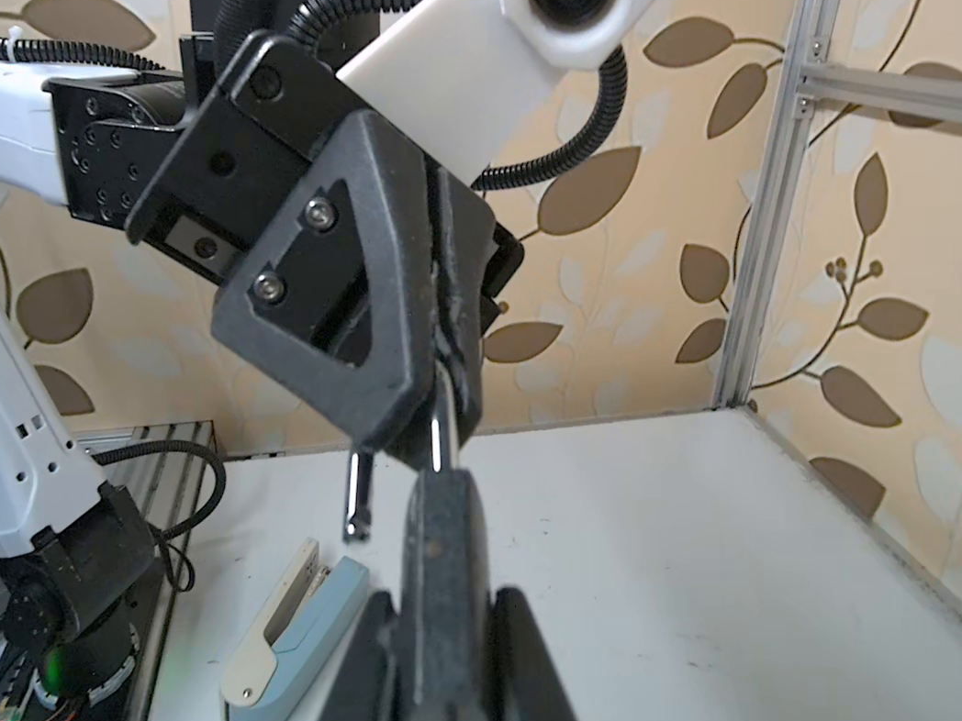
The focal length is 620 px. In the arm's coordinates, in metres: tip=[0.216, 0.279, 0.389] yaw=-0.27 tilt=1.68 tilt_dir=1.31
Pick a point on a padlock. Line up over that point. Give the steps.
Padlock: at (436, 446)
Going straight down, the gripper lands: below the image
Offset right in the image ≈ -0.002 m
Offset up in the image ≈ 0.012 m
Image right, in the arm's axes = (cos(yaw), sin(yaw)) = (cos(-0.27), sin(-0.27)) = (0.964, -0.267)
Image up, in the arm's axes = (-sin(yaw), cos(yaw)) = (0.267, 0.964)
Move = offset right * image right + offset up * image up = -0.002 * (0.964, -0.267) + 0.012 * (0.267, 0.964) = (0.001, 0.012) m
Goal = tip + move = (0.216, 0.279) + (0.001, 0.012) = (0.217, 0.291) m
Length of the move = sqrt(0.001^2 + 0.012^2) = 0.012 m
Lined up before the move (within 0.02 m)? 0.012 < 0.02, so yes
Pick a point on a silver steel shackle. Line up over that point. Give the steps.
Silver steel shackle: at (355, 490)
Going straight down, the gripper lands: below the image
Offset right in the image ≈ -0.016 m
Offset up in the image ≈ 0.019 m
Image right, in the arm's axes = (cos(yaw), sin(yaw)) = (cos(-0.27), sin(-0.27)) = (0.964, -0.267)
Image up, in the arm's axes = (-sin(yaw), cos(yaw)) = (0.267, 0.964)
Move = offset right * image right + offset up * image up = -0.016 * (0.964, -0.267) + 0.019 * (0.267, 0.964) = (-0.010, 0.023) m
Goal = tip + move = (0.216, 0.279) + (-0.010, 0.023) = (0.206, 0.302) m
Length of the move = sqrt((-0.010)^2 + 0.023^2) = 0.025 m
Lined up before the move (within 0.02 m)? 0.025 >= 0.02, so no
